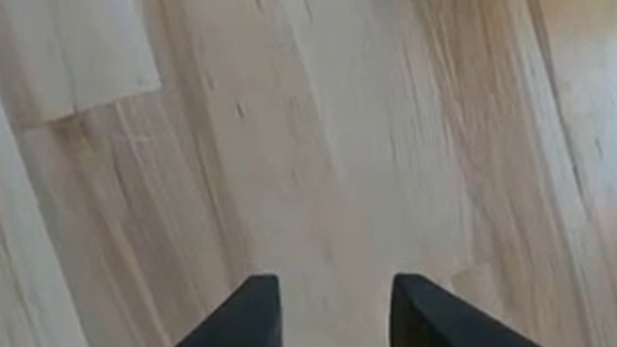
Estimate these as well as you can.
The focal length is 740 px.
Which is nearer in depth, point 26,51 or point 321,254?
point 26,51
How far back from the lens is point 334,231 in mm? Just the number.
235
I need to know which of point 44,62 and point 410,233 is farther from the camera.
point 410,233
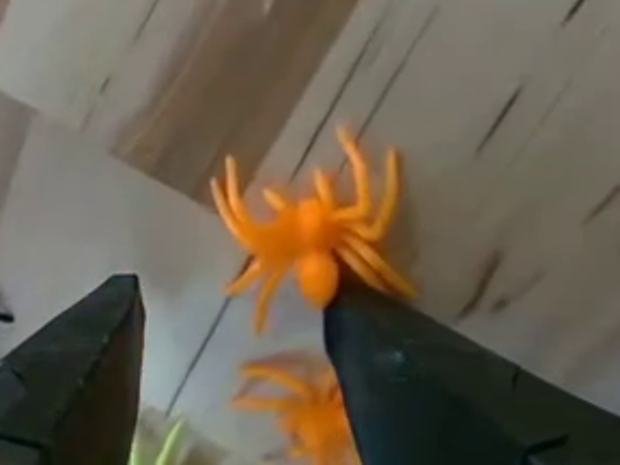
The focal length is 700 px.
Which is nearer in depth, point 201,33 or point 35,315?
point 201,33
How far back from the lens is the orange spider at 311,237 in mm? Just the number.
102
I need to know which of point 162,35 and point 134,455 is farther from the camera.
point 134,455
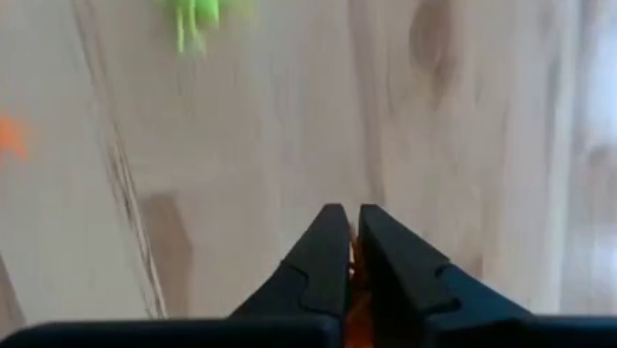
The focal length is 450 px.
How far back from the lens is point 600,144 in mm? Just the number.
201
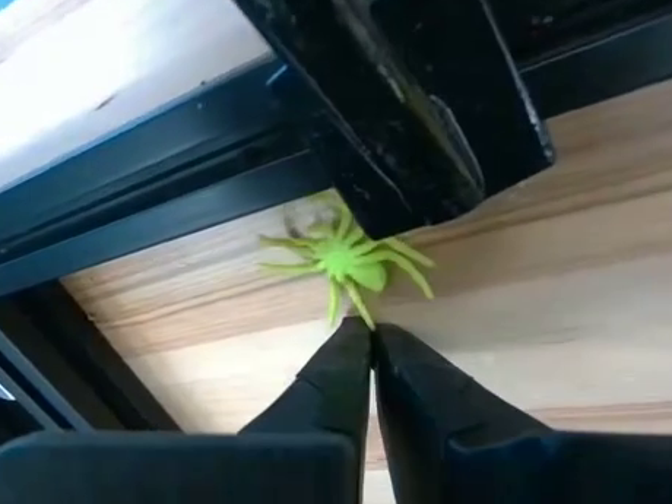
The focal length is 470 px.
How far back from the lens is the light green plastic spider at 349,266 in mm? Just the number.
93
